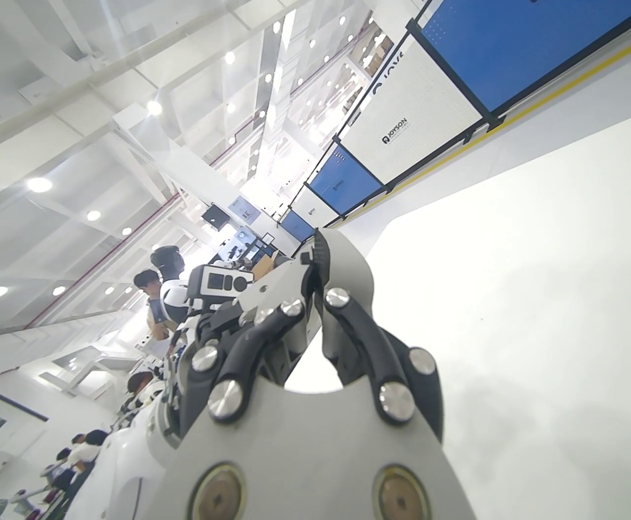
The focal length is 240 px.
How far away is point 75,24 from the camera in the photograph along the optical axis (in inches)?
156.89

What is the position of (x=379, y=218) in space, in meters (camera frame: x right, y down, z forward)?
(0.734, -0.380, 2.710)

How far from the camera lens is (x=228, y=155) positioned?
7261 mm

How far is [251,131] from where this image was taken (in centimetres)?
749.3

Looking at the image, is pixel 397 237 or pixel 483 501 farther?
pixel 397 237

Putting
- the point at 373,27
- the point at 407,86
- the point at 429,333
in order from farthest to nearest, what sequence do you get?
the point at 373,27 → the point at 407,86 → the point at 429,333

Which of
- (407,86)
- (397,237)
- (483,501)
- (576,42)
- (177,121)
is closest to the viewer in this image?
(483,501)

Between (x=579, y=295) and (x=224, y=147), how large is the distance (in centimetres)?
855.0

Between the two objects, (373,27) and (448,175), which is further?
(373,27)

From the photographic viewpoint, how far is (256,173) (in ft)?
24.714

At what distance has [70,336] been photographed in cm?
606.8

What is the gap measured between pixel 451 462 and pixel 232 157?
838.8 cm

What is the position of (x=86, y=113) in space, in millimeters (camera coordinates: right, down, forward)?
(-4643, -2690, 4297)

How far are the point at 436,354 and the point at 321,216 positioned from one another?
4.254m

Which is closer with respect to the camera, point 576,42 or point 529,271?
point 529,271

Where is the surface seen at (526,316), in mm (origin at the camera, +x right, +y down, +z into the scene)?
(215, 70, 231)

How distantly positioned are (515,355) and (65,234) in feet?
26.740

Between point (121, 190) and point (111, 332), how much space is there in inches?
169.49

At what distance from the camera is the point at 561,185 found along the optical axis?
29.8 cm

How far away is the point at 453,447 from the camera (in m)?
0.204

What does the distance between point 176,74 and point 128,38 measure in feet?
3.467

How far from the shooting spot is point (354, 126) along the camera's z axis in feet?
8.837

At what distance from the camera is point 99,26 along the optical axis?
4.266 meters
